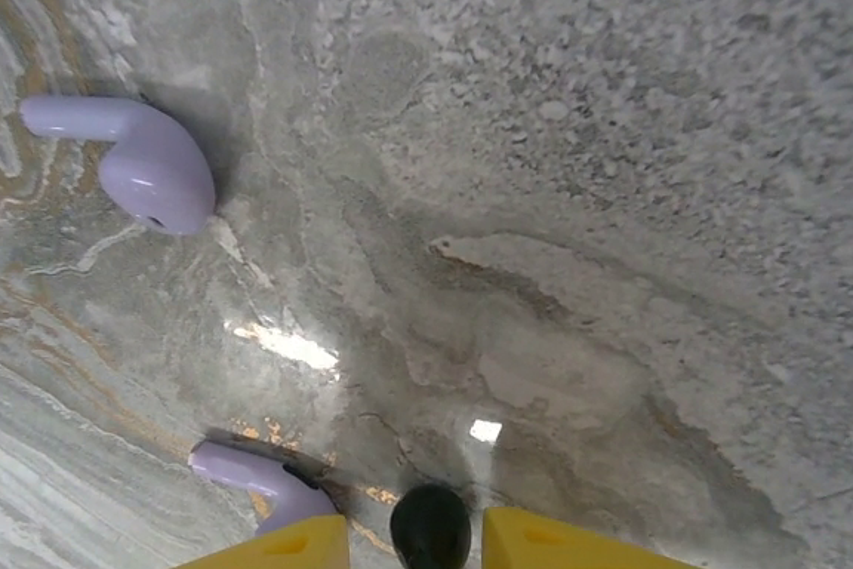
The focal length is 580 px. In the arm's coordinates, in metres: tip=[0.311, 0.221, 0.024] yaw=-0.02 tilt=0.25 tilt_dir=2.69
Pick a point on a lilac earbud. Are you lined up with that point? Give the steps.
Lilac earbud: pixel (157, 175)
Where the gripper would land: (414, 536)
Offset right in the image ≈ -0.035 m
Offset up in the image ≈ 0.057 m
Image right, in the arm's axes = (cos(yaw), sin(yaw)) = (cos(-0.02), sin(-0.02)) = (1.000, -0.020)
Image up, in the arm's axes = (-sin(yaw), cos(yaw)) = (0.020, 1.000)
Move = offset right × image right + offset up × image up = -0.035 × (1.000, -0.020) + 0.057 × (0.020, 1.000) = (-0.034, 0.058) m
Goal = tip + move = (0.311, 0.221) + (-0.034, 0.058) = (0.277, 0.279) m
Length of the move = √((-0.034)² + 0.058²) = 0.067 m
Lined up (within 0.02 m)? 0.067 ≥ 0.02, so no
